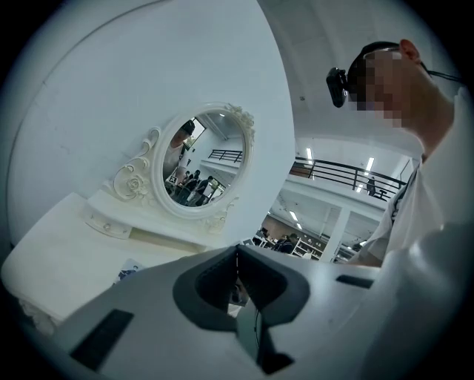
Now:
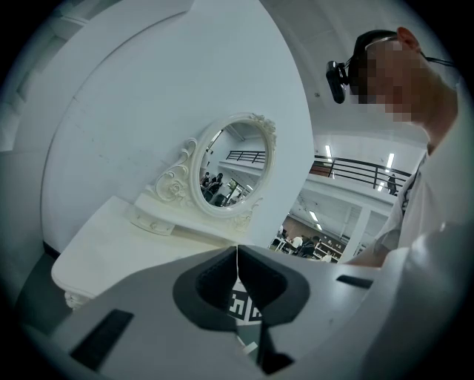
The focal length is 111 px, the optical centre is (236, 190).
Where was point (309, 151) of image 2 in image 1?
[290, 151]
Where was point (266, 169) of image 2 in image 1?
[242, 166]
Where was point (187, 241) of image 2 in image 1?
[148, 246]
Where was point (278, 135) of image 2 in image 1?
[256, 131]
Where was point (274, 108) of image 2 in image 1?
[254, 102]
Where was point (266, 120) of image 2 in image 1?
[244, 112]
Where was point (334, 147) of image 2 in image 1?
[315, 150]
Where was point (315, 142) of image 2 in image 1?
[296, 144]
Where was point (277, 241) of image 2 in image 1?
[258, 240]
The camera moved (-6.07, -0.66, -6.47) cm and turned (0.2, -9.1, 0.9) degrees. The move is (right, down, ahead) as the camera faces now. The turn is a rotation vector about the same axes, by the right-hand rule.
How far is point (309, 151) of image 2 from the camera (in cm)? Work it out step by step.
Same point in image 1: (290, 151)
Lens distortion: too large to triangulate
Depth ≈ 115.0 cm
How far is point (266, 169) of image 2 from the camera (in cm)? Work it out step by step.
Same point in image 1: (242, 166)
Lens distortion: small
With the camera's turn undone = (242, 166) rotated by (-0.2, 9.1, -0.9) degrees = (260, 166)
Shift in x = 260 - 266 = -6 px, too small to triangulate
Depth ≈ 79.9 cm
